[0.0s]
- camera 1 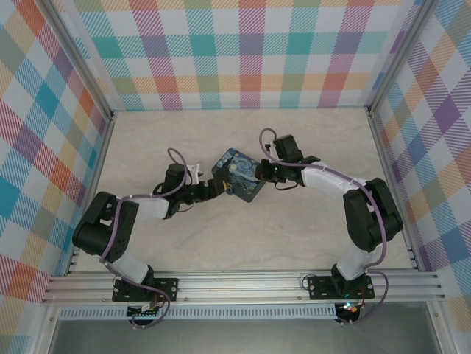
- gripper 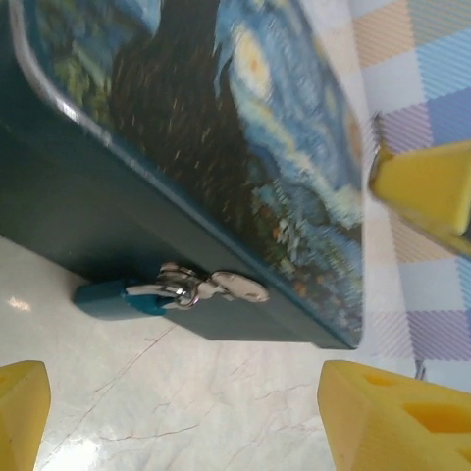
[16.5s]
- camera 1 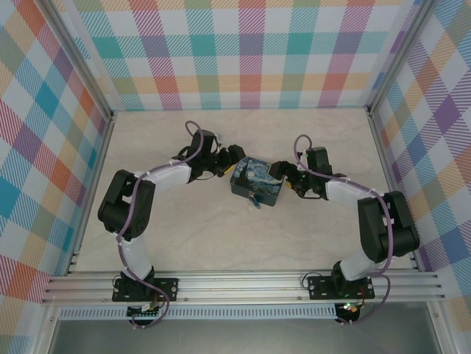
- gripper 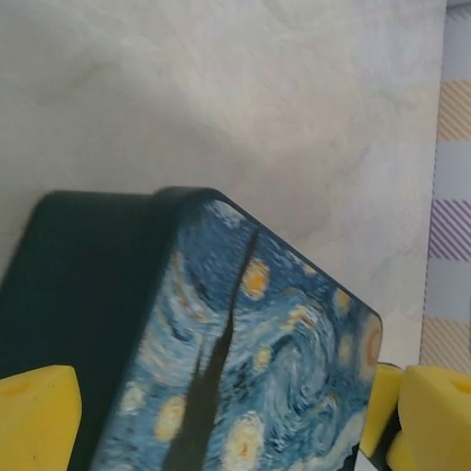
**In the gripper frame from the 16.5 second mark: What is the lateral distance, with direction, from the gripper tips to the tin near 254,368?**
0.5 cm to the right

